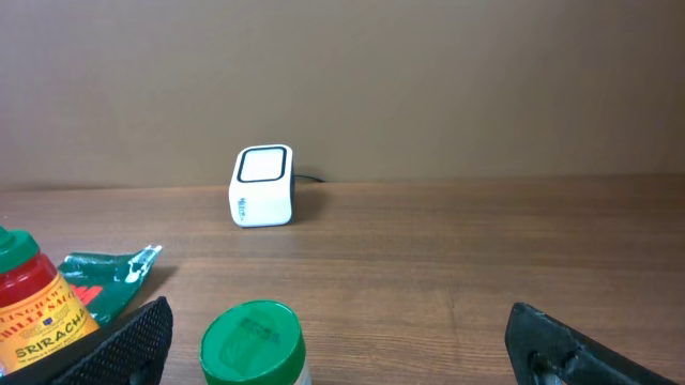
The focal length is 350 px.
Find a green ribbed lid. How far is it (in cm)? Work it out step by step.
Location: (253, 352)
Edge pixels: (201, 342), (303, 342)
Apparent size = 303 - 201 = 102 px
Actual size ~ 6.5 cm
Distance from the camera = focal length * actual size / apparent size = 350 * 6.5 / 102 = 22.3 cm
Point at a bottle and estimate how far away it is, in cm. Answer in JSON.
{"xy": [46, 320], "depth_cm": 22.6}
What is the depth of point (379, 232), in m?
0.479
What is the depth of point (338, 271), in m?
0.409
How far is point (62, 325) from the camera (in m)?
0.234
